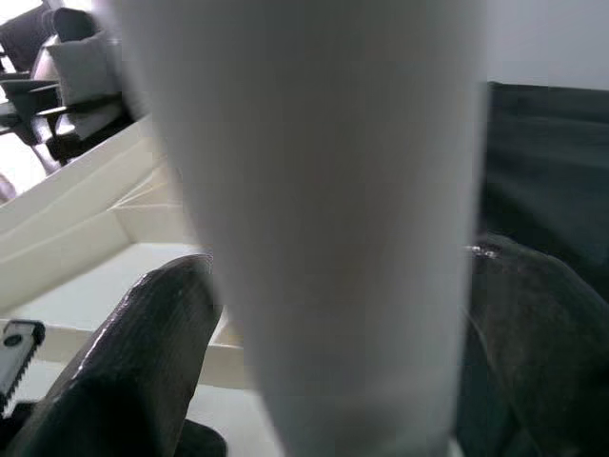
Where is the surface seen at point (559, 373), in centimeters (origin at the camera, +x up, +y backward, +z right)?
(-2.5, -6.3, 4.2)

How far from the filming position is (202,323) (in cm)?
7.9

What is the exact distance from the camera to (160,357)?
63 mm

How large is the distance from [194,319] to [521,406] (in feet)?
0.211

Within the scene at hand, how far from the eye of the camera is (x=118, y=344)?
6.1cm

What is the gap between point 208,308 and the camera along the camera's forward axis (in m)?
0.081

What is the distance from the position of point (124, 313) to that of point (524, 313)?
72 mm

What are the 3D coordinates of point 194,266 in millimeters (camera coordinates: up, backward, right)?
(-9, -81, -24)

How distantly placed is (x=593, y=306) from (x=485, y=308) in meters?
0.018

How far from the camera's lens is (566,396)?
0.204 ft

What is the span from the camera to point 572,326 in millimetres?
63

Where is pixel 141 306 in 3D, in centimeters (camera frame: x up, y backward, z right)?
(-1.5, -6.8, -2.9)

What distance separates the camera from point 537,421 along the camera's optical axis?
0.068m

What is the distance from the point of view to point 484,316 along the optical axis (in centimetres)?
7.8

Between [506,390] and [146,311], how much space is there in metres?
0.071

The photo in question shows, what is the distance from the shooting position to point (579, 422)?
60 mm
